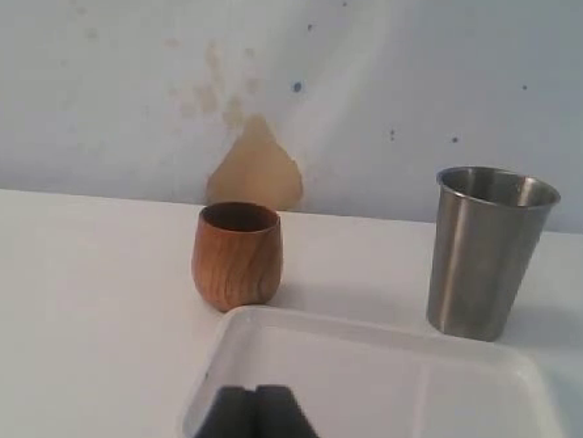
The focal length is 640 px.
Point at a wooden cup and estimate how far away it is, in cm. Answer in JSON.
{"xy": [237, 252], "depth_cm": 50.1}
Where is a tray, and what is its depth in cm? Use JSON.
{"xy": [438, 422], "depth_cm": 42.7}
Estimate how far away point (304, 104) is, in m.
0.740
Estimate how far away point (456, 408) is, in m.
0.443
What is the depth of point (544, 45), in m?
0.696
